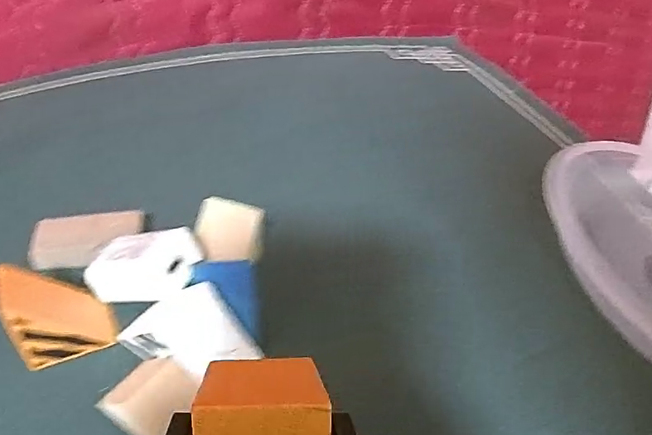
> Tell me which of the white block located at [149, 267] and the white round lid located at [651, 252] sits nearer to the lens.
The white block.
